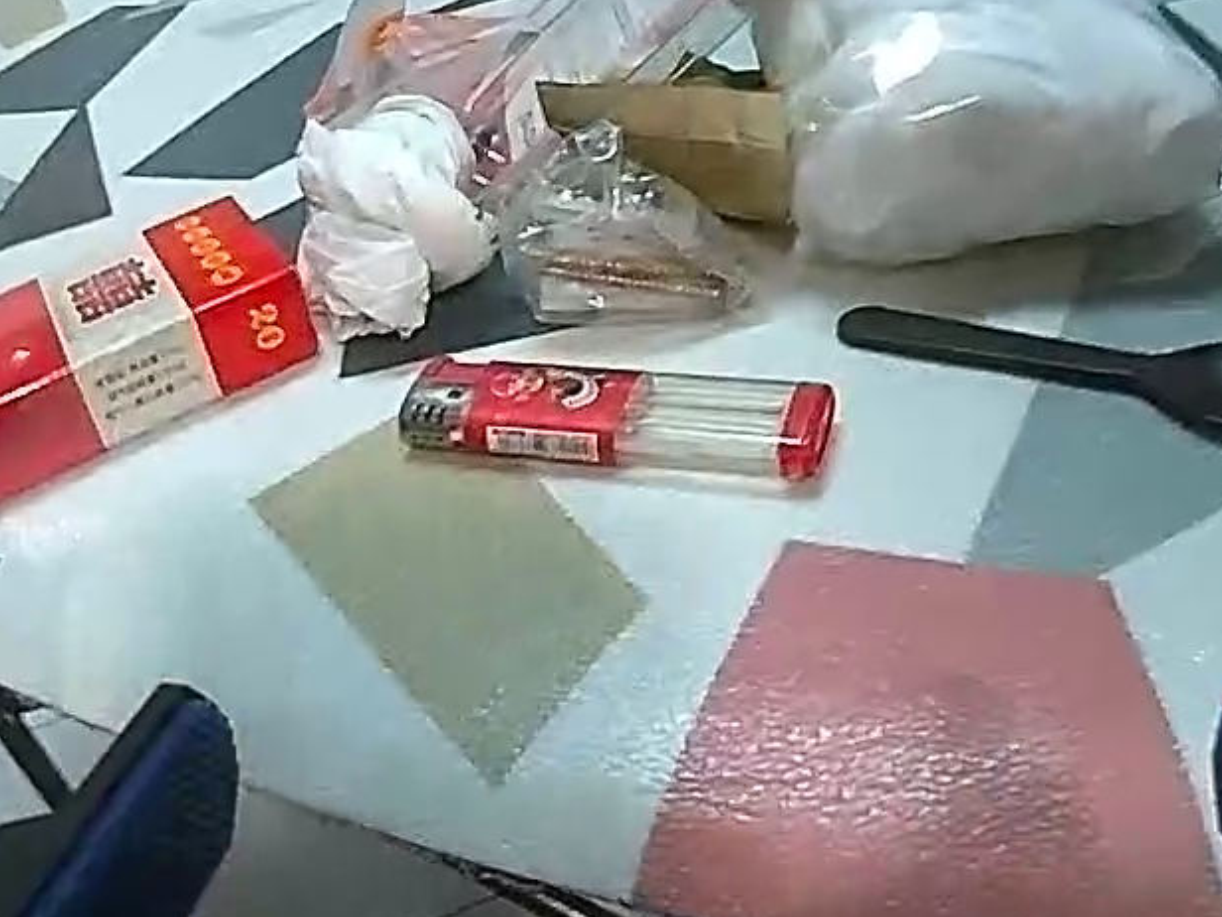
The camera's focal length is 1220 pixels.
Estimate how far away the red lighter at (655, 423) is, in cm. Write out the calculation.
Physical span ~ 8.5 cm
Edges: (402, 405), (833, 437)
Apparent span = sqrt((833 - 402)**2 + (437 - 405)**2) = 432 px
Depth = focal length * physical span / apparent span = 1220 * 8.5 / 432 = 24.0 cm
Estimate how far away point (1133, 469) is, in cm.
21.2
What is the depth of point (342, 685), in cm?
18.9
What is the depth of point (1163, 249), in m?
0.273
